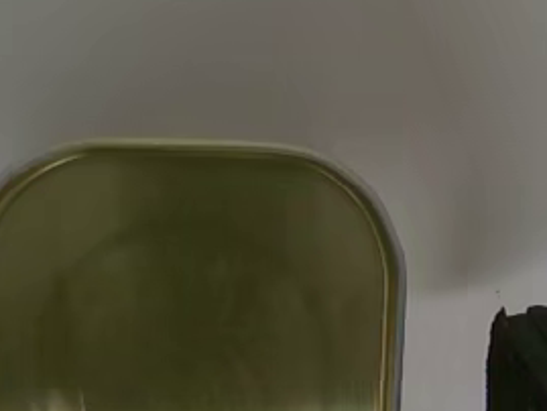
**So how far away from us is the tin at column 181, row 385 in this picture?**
4.0 inches

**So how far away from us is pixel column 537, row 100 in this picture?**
5.9 inches

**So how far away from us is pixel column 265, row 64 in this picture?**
5.7 inches

